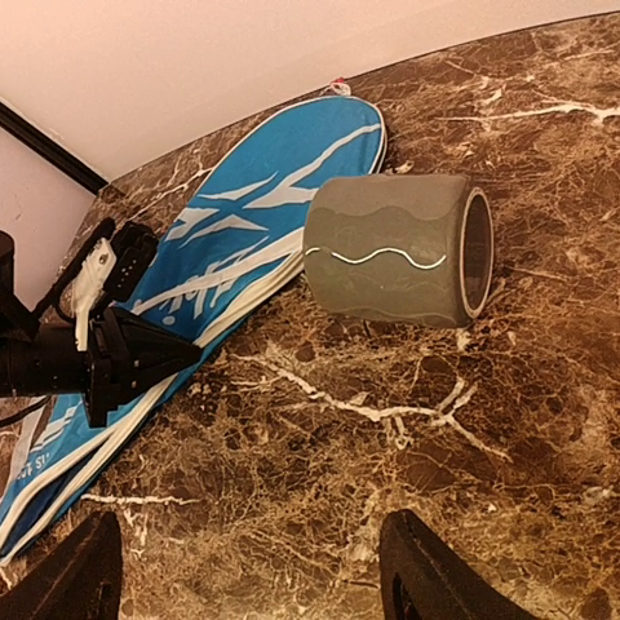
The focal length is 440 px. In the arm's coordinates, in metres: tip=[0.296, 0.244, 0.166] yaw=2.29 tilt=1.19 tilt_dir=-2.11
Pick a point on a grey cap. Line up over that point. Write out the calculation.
Grey cap: at (397, 248)
Going straight down, the gripper lands at: (434, 552)
Offset right in the image ≈ 0.031 m, after correcting for the viewing angle (in raw pixels, the point is left of the landing spot)
Offset up in the image ≈ 0.134 m
Image right, in the arm's axes = (cos(yaw), sin(yaw)) = (cos(2.29), sin(2.29)) = (-0.659, 0.752)
Image up, in the arm's axes = (-sin(yaw), cos(yaw)) = (-0.752, -0.659)
Move = offset right × image right + offset up × image up = 0.031 × (-0.659, 0.752) + 0.134 × (-0.752, -0.659) = (-0.121, -0.065) m
New position = tip + move = (0.296, 0.244) + (-0.121, -0.065) = (0.175, 0.179) m
Length of the move = √((-0.121)² + (-0.065)²) = 0.137 m
Lined up before the move (within 0.02 m)? 0.137 ≥ 0.02, so no
